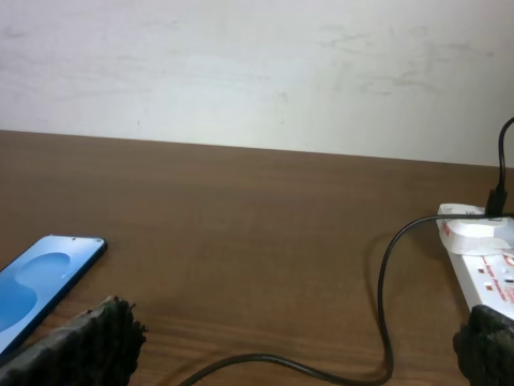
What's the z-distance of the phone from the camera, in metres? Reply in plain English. Close to 0.290 meters.
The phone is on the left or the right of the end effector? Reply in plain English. Left, judging by the image.
